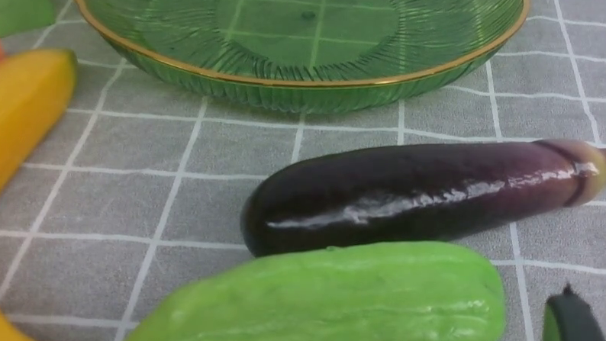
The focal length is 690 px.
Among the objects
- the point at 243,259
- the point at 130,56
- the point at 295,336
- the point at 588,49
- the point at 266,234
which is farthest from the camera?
the point at 588,49

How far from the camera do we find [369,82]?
297mm

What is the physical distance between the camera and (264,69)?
0.369 m

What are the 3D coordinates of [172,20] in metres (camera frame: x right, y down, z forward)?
(-0.073, -0.084, 0.400)

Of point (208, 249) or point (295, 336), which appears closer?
point (295, 336)

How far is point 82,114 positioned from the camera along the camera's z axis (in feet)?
1.121

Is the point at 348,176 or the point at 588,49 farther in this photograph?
the point at 588,49

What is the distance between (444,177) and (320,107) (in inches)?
3.40

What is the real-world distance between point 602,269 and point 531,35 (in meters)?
0.176

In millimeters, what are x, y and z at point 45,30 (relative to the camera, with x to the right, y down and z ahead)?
(-139, -76, 397)

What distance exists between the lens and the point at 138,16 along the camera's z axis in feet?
1.291

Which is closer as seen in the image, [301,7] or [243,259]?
[243,259]

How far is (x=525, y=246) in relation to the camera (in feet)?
0.902

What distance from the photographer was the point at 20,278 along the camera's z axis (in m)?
0.269

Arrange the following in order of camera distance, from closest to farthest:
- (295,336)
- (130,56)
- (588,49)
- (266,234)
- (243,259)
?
(295,336) → (266,234) → (243,259) → (130,56) → (588,49)

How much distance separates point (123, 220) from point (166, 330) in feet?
0.313

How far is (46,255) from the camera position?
0.909 ft

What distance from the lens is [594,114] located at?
0.339 m

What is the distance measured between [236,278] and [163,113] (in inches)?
6.02

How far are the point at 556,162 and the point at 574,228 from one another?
3.3cm

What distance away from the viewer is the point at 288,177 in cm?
25.2

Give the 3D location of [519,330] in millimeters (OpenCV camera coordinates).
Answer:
(78, 58, 245)

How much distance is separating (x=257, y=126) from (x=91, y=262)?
10.1 centimetres
